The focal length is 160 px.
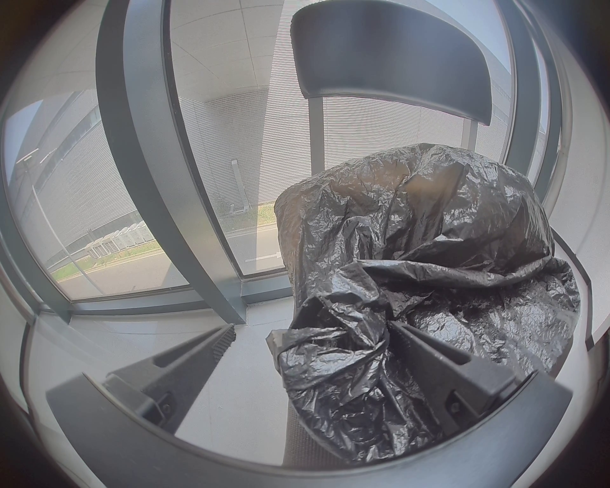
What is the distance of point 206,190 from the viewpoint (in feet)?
1.212

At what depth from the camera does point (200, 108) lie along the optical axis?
0.809 feet

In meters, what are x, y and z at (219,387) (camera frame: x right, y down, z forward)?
(-0.276, 0.453, 0.384)

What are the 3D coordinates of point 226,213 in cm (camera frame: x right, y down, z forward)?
(-22.0, -8.9, 42.5)

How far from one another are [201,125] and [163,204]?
20.2 cm

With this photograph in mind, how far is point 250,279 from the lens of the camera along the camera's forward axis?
600 millimetres

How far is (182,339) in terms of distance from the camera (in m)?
0.499

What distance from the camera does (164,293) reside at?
557mm

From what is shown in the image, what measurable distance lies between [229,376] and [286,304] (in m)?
0.321

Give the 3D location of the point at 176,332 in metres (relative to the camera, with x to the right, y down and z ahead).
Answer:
(-0.515, 0.347, 0.502)

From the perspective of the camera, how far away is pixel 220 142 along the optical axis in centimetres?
30.7

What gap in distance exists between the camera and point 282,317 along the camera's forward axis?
0.555 metres

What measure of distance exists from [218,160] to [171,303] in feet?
1.931

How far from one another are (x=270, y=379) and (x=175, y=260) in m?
0.432

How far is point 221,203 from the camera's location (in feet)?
1.320

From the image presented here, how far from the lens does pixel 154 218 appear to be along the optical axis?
225 mm
